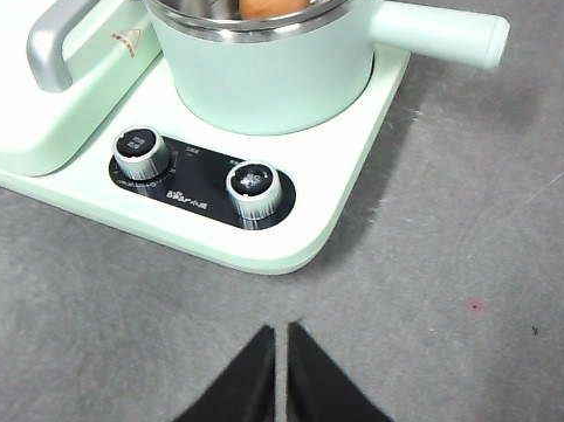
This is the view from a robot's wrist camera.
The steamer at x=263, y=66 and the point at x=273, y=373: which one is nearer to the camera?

The point at x=273, y=373.

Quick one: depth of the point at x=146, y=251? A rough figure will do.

39 centimetres.

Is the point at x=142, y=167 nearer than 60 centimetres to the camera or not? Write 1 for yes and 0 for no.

1

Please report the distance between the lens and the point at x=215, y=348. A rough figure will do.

34 centimetres.

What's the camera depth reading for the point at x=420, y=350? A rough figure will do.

33 centimetres.

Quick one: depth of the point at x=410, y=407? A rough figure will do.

31 centimetres.

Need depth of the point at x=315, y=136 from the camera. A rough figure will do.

37 centimetres.

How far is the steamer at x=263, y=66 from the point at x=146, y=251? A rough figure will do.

16 centimetres.

